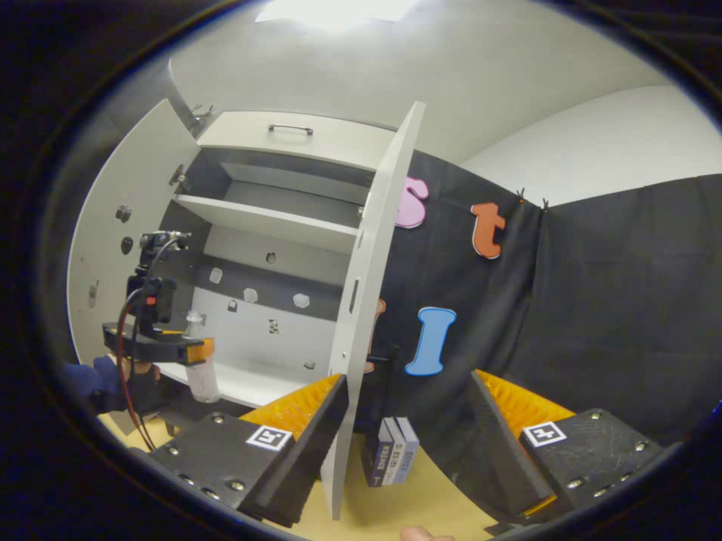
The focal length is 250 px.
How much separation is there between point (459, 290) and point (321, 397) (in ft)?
2.75

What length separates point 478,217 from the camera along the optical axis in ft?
2.83

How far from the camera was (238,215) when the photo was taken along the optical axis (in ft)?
1.70

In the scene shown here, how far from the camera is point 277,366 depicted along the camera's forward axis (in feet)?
2.34

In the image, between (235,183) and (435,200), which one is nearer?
(235,183)

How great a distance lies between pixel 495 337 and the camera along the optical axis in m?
0.82

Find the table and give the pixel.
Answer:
(412, 504)

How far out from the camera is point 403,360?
0.85 metres

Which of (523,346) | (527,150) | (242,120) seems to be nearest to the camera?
(242,120)

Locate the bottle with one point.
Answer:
(201, 376)

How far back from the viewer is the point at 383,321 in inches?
33.35

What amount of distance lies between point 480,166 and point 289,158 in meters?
1.67

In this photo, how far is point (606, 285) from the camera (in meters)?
0.49

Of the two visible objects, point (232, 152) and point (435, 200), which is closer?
point (232, 152)

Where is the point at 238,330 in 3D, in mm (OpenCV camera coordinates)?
(-413, 217, 701)

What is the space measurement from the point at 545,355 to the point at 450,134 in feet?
6.06

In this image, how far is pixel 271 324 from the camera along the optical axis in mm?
721

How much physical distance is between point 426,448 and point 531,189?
166.7cm

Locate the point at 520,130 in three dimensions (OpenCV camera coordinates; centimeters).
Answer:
(108.5, -119.6, 119.0)
